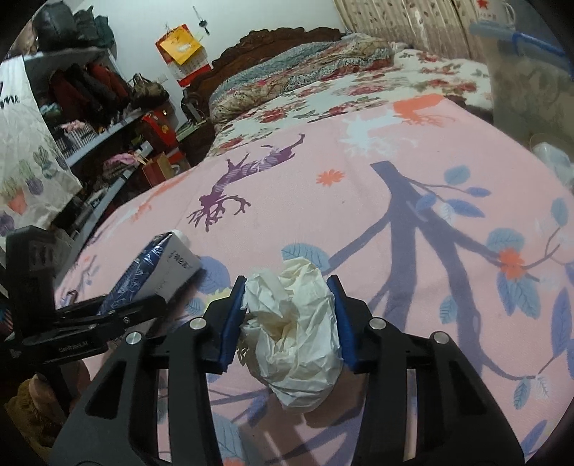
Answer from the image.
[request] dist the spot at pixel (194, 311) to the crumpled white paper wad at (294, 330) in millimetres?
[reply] 125 millimetres.
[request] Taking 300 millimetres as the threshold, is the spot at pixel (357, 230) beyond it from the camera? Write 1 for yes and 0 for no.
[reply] 0
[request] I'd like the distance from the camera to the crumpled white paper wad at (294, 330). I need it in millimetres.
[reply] 86 millimetres.
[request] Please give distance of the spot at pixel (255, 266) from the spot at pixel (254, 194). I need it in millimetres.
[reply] 117 millimetres.
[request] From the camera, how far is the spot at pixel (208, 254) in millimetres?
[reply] 221 millimetres.
